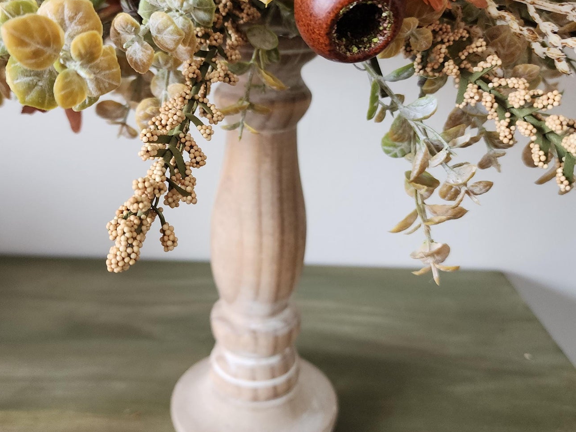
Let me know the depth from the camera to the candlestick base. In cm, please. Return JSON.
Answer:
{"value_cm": 57.3}
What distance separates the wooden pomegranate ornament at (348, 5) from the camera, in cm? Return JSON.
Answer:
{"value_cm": 33.0}
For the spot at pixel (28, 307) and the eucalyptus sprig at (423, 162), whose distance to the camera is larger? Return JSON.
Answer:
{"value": "spot at pixel (28, 307)"}
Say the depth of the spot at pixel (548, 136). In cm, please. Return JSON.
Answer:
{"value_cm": 37.3}
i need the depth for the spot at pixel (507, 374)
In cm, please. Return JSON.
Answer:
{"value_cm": 66.7}
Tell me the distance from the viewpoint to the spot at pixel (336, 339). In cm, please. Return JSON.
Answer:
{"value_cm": 71.5}
